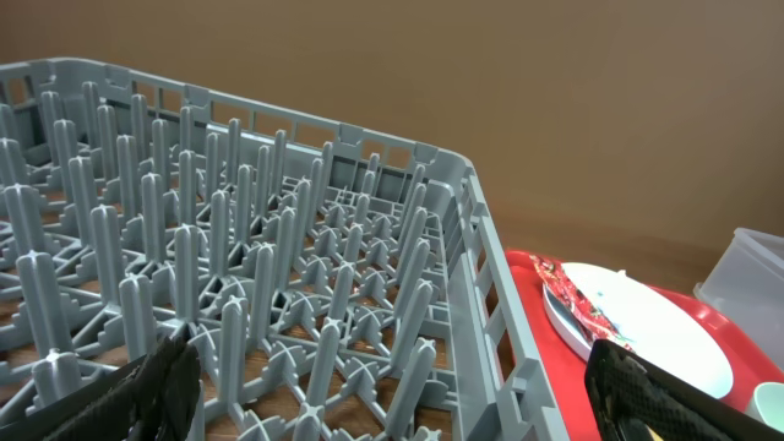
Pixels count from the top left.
distance from fingertips to the plate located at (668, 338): 45 cm.
